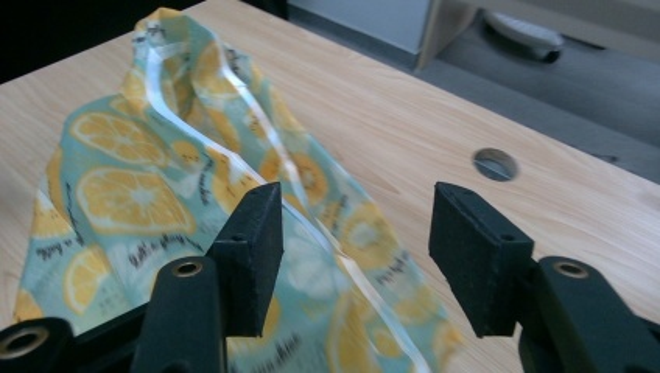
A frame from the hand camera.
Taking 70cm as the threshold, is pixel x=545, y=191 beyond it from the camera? no
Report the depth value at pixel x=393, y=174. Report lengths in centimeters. Close to 35.2cm.
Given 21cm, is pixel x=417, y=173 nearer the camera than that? no
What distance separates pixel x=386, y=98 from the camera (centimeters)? 43.1cm, roughly.
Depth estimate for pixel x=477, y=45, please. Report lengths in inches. Around 62.7in.
